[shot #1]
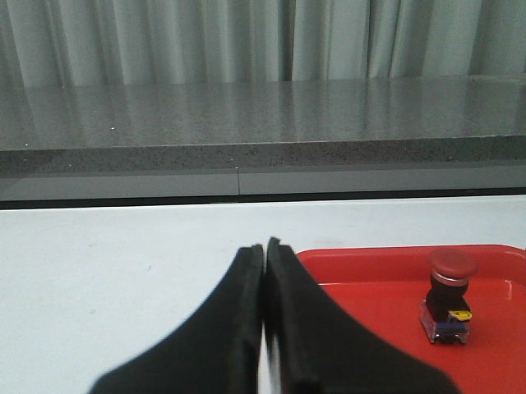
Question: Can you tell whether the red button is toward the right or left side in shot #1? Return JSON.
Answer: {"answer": "right"}

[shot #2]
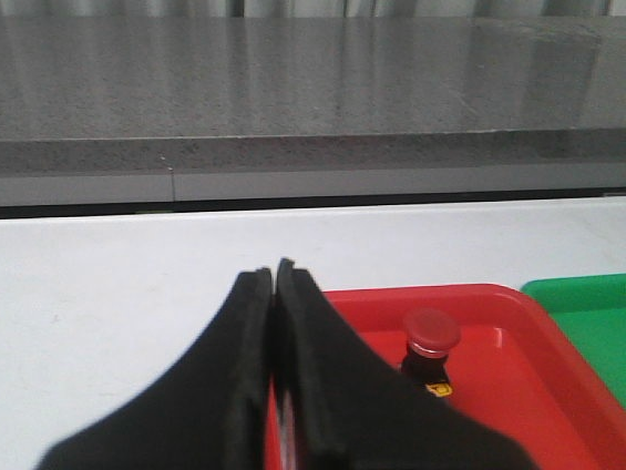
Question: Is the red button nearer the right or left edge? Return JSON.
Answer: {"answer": "right"}

